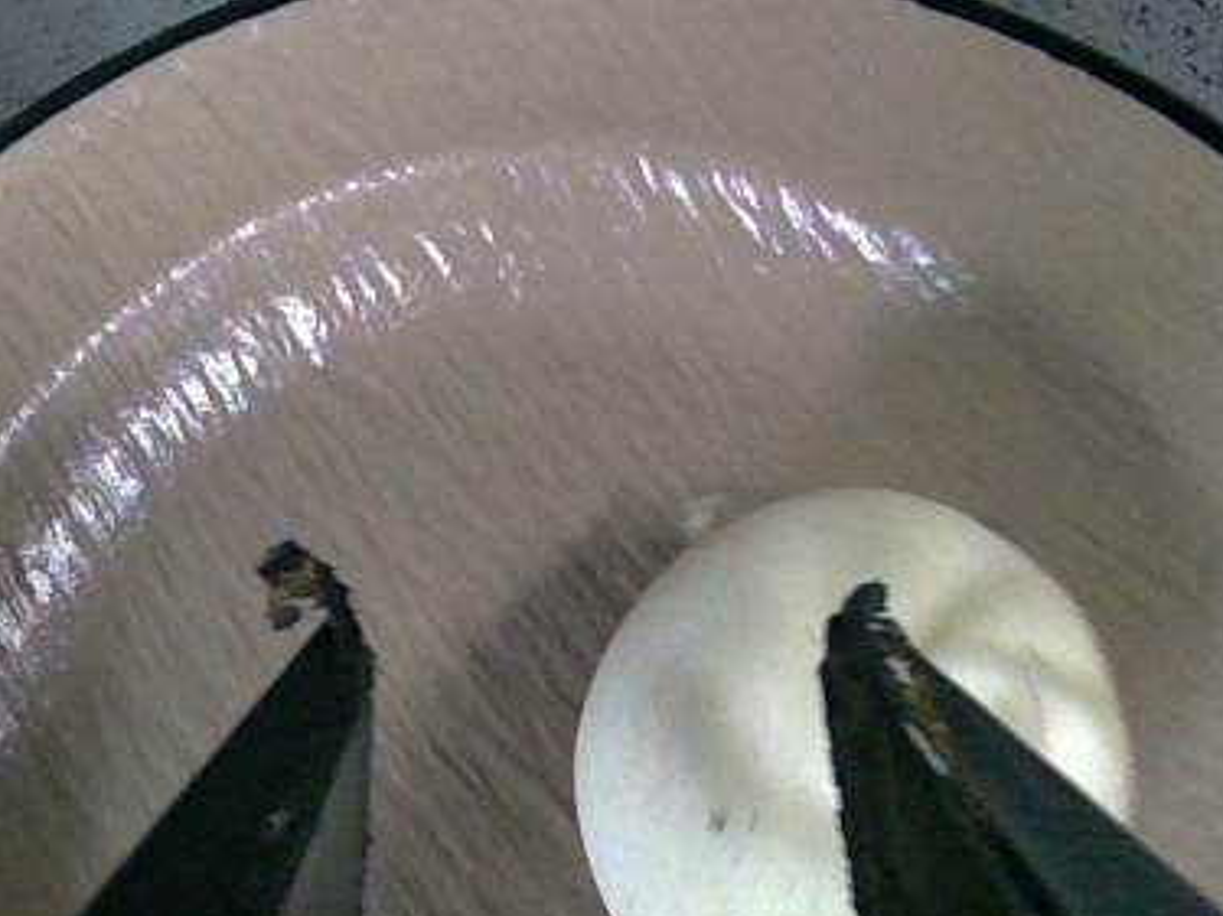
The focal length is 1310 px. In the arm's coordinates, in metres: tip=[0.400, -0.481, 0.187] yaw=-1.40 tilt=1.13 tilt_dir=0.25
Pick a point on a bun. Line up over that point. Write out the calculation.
Bun: at (732, 832)
Going straight down, the gripper lands at: (608, 811)
Error right in the image ≈ 0.011 m
Error up in the image ≈ -0.004 m
Image right, in the arm's axes = (cos(yaw), sin(yaw)) = (cos(-1.40), sin(-1.40)) = (0.170, -0.985)
Image up, in the arm's axes = (-sin(yaw), cos(yaw)) = (0.985, 0.170)
Move = error right × image right + error up × image up = 0.011 × (0.170, -0.985) + (-0.004) × (0.985, 0.170) = (-0.002, -0.012) m
Target = tip + move = (0.400, -0.481) + (-0.002, -0.012) = (0.398, -0.493) m
Length of the move = √((-0.002)² + (-0.012)²) = 0.012 m
Lined up to begin with (within 0.02 m)? 0.012 < 0.02, so yes
